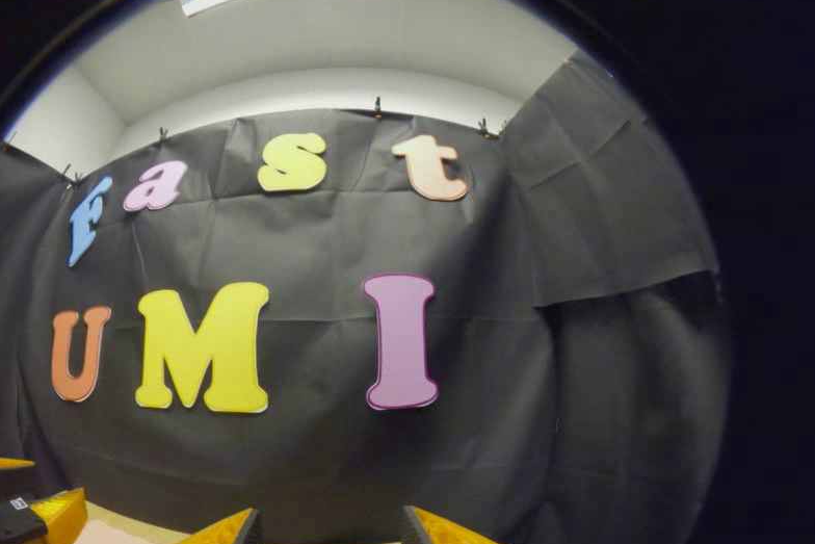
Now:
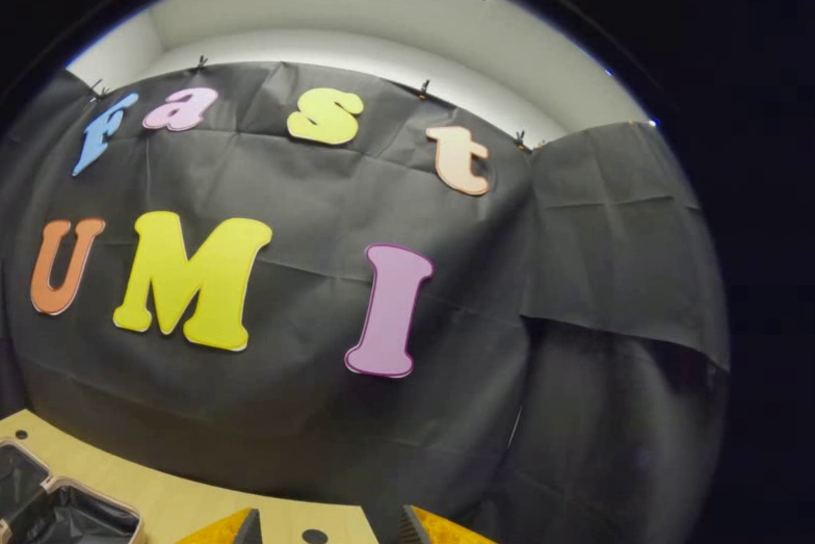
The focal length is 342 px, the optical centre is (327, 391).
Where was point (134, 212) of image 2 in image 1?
[135, 295]
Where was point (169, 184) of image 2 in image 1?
[162, 263]
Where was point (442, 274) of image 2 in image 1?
[444, 289]
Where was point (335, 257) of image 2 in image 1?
[335, 300]
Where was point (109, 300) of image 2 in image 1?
[129, 382]
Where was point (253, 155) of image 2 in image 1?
[234, 218]
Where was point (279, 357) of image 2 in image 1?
[301, 410]
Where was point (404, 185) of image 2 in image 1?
[385, 210]
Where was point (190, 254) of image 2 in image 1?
[196, 326]
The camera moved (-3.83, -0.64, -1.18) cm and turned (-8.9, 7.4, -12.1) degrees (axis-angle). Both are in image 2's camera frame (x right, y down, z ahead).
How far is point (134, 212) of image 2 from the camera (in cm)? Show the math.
In image 1: (135, 295)
Lens distortion: too large to triangulate
Estimated depth ~ 62.2 cm
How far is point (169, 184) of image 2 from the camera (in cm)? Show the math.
In image 1: (162, 263)
Lens distortion: too large to triangulate
Estimated depth ~ 61.2 cm
